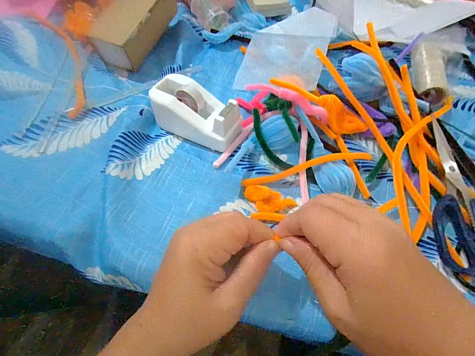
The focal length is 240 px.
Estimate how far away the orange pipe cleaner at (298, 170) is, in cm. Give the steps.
Edges: (241, 183), (368, 153)
Actual span ≈ 14.0 cm
Apparent span = √((368 - 241)² + (183 - 153)²) = 130 px
Distance = focal length × actual span / apparent span = 240 × 14.0 / 130 = 25.8 cm
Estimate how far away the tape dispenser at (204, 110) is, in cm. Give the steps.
Edges: (149, 89), (238, 134)
Actual span ≈ 11.4 cm
Apparent span = √((238 - 149)² + (134 - 89)²) = 100 px
Distance = focal length × actual span / apparent span = 240 × 11.4 / 100 = 27.4 cm
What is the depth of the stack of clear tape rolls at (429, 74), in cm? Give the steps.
Edges: (424, 35), (429, 104)
Actual span ≈ 10.1 cm
Apparent span = √((429 - 424)² + (104 - 35)²) = 69 px
Distance = focal length × actual span / apparent span = 240 × 10.1 / 69 = 35.1 cm
